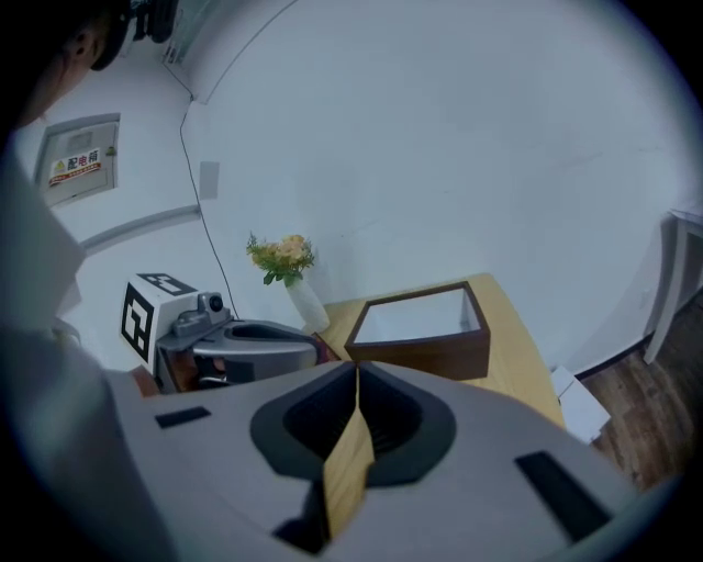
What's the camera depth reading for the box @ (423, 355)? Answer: around 19.4cm
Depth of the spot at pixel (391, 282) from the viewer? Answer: around 50.9cm
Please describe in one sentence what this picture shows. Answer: A wide-angle view over a gripper shows a white-walled room with a table bearing an open brown box, a vase of flowers nearby, and a second hand-held device at the left.
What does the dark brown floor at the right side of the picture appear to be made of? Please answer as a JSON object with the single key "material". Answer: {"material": "wood or wood-effect planks"}
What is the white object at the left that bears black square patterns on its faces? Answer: It is a cube printed with fiducial markers.
